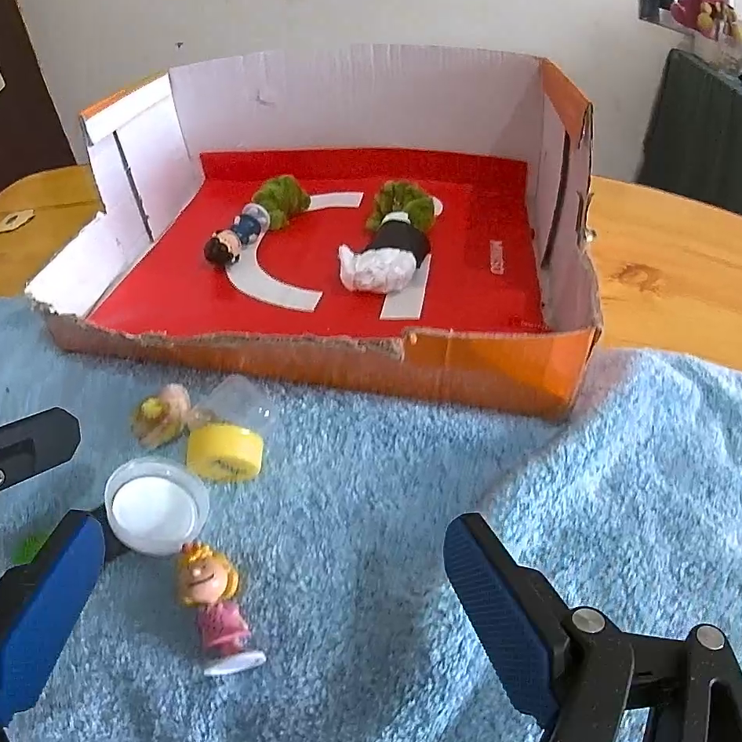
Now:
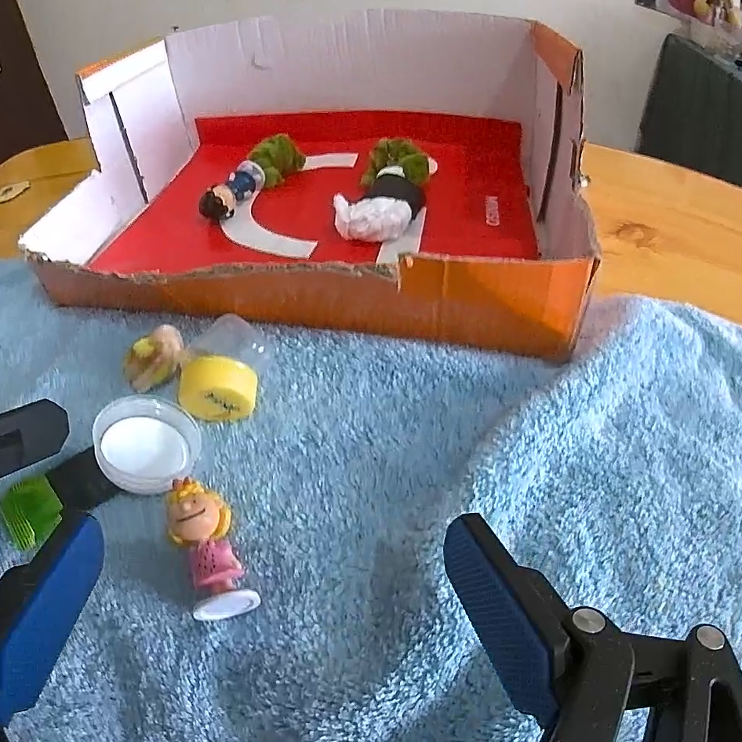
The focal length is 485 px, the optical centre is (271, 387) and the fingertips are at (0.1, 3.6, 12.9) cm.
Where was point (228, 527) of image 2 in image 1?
[236, 588]
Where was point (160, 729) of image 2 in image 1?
out of view
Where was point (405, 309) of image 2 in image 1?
[408, 375]
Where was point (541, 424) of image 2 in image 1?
[536, 491]
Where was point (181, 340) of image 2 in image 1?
[188, 399]
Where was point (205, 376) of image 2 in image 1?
[212, 444]
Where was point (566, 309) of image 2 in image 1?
[567, 376]
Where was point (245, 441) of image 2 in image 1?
[251, 502]
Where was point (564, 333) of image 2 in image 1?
[563, 397]
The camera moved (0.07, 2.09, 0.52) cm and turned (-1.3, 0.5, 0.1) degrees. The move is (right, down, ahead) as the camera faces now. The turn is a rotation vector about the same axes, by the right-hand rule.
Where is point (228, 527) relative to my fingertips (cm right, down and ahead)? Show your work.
Same point in image 1: (236, 588)
Lens distortion: too large to triangulate
Estimated depth ≈ 15.8 cm
Right of the camera = (x − centre x) × depth / focal length = (228 − 271) × 15.8 / 485 = -1.4 cm
Down from the camera = (y − centre y) × depth / focal length = (527 − 387) × 15.8 / 485 = 4.6 cm
From the fingertips = (right, down, depth) − fingertips = (-1.4, 4.6, 15.8) − (0.1, 3.6, 12.9) = (-1.5, 1.0, 2.9) cm
Is that point where the fingertips would close? no
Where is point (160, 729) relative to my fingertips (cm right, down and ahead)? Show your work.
Same point in image 1: out of view, so can't triangulate
Estimated depth ≈ 11.9 cm
Right of the camera ≈ -3.4 cm
Down from the camera ≈ 10.6 cm
From the fingertips = (right, down, depth) − fingertips = (-3.4, 10.6, 11.9) − (0.1, 3.6, 12.9) = (-3.5, 7.0, -1.0) cm
Is that point where the fingertips would close? no
